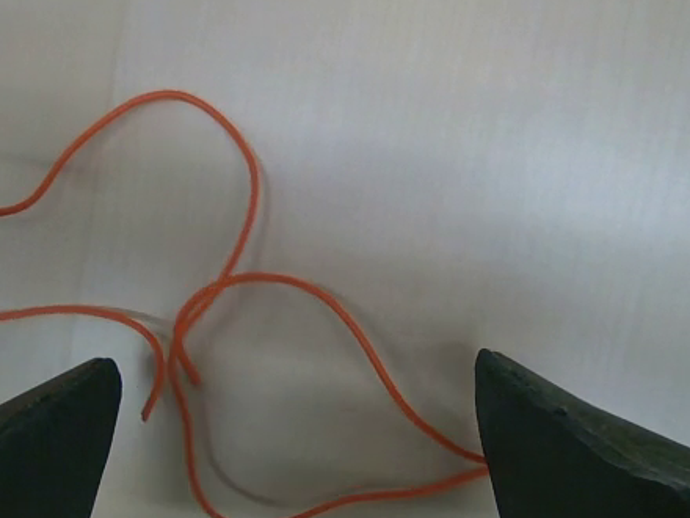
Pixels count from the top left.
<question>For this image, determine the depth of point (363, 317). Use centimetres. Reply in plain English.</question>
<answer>Approximately 15.8 cm.</answer>
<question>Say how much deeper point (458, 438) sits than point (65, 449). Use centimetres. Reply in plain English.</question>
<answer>Close to 4.6 cm.</answer>
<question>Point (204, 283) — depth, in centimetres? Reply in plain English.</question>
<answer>The depth is 15.9 cm.</answer>
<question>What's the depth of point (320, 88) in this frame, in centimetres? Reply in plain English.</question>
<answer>Approximately 15.5 cm.</answer>
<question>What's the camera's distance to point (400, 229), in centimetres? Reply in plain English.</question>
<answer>It's about 15.6 cm away.</answer>
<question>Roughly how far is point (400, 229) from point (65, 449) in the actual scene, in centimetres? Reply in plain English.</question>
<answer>approx 9.1 cm</answer>
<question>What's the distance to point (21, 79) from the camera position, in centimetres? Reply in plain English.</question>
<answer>It's 15.8 cm away.</answer>
